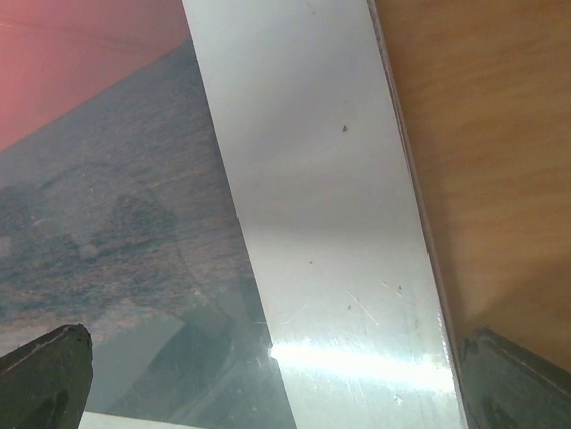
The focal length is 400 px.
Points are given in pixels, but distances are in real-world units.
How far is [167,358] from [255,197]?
0.262 ft

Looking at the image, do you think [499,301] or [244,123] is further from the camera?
[244,123]

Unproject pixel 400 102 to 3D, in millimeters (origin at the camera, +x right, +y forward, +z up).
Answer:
(28, 96, 27)

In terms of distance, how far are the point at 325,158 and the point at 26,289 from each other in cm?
16.9

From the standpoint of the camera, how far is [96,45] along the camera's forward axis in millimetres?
144

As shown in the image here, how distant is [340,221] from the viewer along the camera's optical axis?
0.112 metres

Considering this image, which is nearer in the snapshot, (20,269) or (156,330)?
(156,330)

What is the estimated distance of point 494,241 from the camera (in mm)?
93

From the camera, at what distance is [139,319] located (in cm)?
15.8

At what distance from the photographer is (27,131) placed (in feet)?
0.563

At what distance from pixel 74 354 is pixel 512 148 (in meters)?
0.106

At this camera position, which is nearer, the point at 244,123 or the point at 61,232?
the point at 244,123

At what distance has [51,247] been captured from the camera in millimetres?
178

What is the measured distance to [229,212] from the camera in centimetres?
12.9

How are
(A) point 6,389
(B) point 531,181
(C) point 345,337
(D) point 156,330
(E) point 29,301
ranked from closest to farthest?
(A) point 6,389 → (B) point 531,181 → (C) point 345,337 → (D) point 156,330 → (E) point 29,301

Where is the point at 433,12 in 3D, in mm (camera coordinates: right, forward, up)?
(33, 88, 45)

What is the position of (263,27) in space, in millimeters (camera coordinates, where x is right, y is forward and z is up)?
(-6, 111, 53)

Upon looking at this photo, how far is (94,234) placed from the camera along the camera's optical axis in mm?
163

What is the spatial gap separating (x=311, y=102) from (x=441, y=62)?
0.111 ft

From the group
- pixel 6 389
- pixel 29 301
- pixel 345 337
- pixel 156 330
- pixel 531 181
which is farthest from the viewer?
pixel 29 301

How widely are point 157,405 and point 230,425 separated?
0.038 meters

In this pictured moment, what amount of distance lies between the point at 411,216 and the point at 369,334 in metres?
0.037

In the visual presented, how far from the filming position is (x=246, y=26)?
0.373 ft
